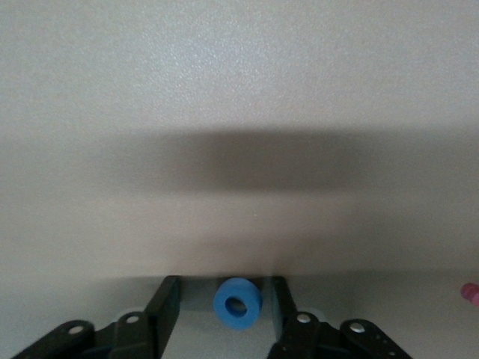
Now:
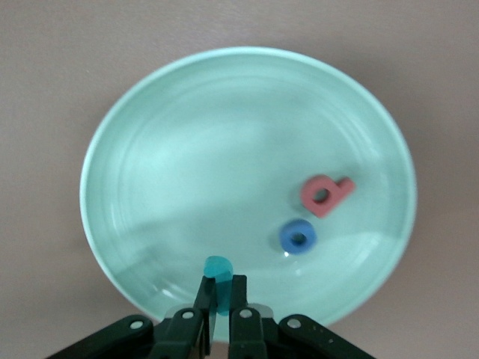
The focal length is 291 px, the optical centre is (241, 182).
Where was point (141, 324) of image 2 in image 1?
on the gripper
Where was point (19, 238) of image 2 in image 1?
out of view
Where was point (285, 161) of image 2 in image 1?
out of view
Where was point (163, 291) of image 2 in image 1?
out of view
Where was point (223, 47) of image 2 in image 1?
out of view
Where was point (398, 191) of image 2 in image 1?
out of view
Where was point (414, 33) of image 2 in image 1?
out of view
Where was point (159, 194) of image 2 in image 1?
out of view
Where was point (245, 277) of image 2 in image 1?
on the gripper
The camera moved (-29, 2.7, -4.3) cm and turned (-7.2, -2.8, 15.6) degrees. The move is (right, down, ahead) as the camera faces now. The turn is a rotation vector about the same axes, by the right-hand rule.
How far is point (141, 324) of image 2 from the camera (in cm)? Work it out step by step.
Same point in image 1: it moves with the camera, so can't triangulate
Depth by eye ≈ 10.9 cm
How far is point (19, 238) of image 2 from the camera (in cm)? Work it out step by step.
Same point in image 1: out of view, so can't triangulate
Depth by eye ≈ 20.6 cm
